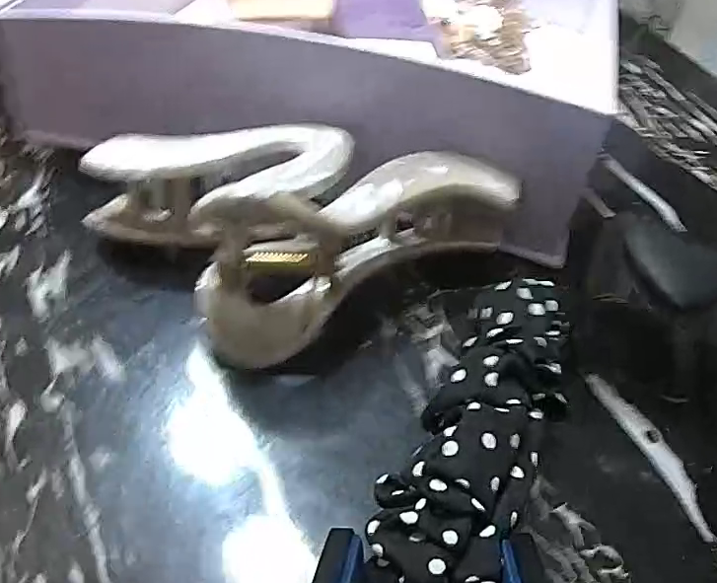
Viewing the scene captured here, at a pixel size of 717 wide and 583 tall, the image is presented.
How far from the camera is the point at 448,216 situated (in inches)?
6.47

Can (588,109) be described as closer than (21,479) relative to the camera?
No

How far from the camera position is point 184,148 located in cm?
16.1

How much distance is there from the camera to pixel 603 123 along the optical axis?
15.1 centimetres

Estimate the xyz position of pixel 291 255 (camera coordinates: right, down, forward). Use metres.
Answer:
(-0.016, -0.009, 0.145)

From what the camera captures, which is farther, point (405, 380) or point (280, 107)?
point (280, 107)

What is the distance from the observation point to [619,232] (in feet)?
0.51

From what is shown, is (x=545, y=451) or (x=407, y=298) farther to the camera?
(x=407, y=298)

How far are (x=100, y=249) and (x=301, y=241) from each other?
0.08 m

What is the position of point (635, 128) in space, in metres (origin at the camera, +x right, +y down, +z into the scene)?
(0.129, -0.083, 0.263)

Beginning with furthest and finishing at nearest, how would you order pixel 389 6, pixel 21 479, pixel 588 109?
pixel 389 6 → pixel 588 109 → pixel 21 479

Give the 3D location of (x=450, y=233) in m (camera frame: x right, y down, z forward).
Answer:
(0.025, -0.017, 0.169)

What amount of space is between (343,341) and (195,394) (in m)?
0.04

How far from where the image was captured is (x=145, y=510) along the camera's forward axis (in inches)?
5.01

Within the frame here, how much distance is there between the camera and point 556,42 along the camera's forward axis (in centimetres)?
31.1

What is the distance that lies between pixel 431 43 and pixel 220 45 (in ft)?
0.37

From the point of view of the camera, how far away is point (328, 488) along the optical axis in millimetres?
134

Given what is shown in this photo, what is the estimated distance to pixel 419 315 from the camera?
0.563 ft

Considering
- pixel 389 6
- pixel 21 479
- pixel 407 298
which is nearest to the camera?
pixel 21 479

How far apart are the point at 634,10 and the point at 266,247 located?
195.7cm

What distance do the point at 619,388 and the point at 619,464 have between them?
2.5cm

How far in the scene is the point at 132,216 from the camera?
0.569ft

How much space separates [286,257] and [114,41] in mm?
108
